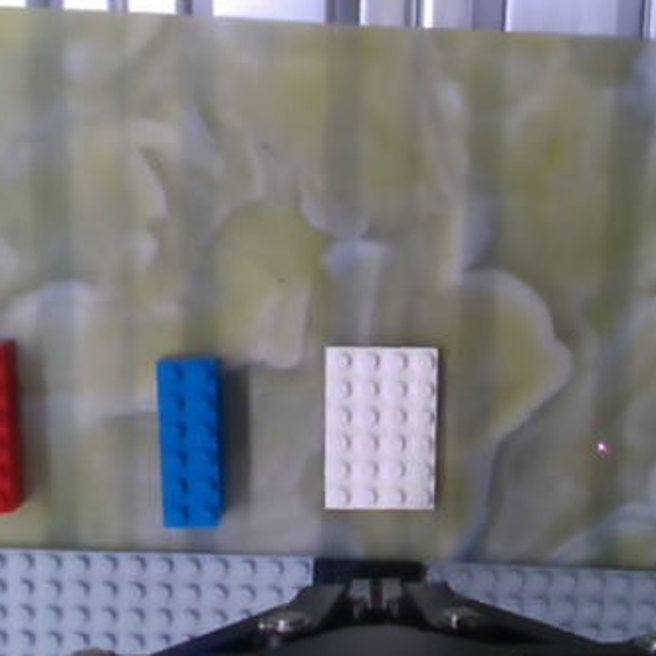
longest extent of the blue brick: 2 inches
depth reading for the blue brick: 10 inches
